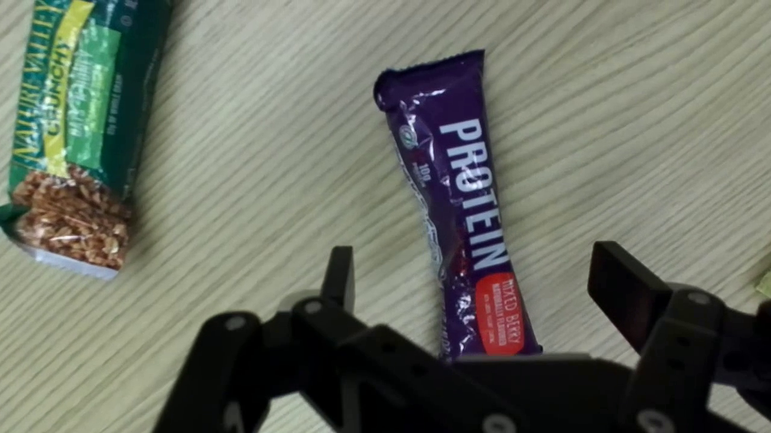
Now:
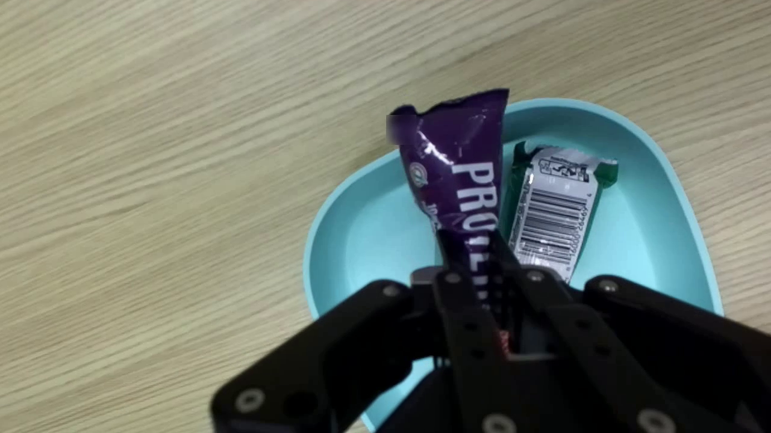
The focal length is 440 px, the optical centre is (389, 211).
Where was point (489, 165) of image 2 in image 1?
moved
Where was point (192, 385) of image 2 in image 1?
out of view
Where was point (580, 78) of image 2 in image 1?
out of view
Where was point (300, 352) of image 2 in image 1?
on the gripper
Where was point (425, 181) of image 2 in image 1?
moved
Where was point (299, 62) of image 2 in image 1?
out of view
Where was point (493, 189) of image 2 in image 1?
moved
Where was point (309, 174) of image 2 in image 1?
out of view
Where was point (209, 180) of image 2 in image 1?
out of view
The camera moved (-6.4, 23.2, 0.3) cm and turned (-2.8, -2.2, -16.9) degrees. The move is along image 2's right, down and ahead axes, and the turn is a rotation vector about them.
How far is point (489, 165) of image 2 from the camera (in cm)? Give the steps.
In image 1: it moved, so can't triangulate
Depth by eye: about 15.4 cm
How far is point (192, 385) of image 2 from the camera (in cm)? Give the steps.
In image 1: out of view, so can't triangulate
Depth by eye: about 27.9 cm
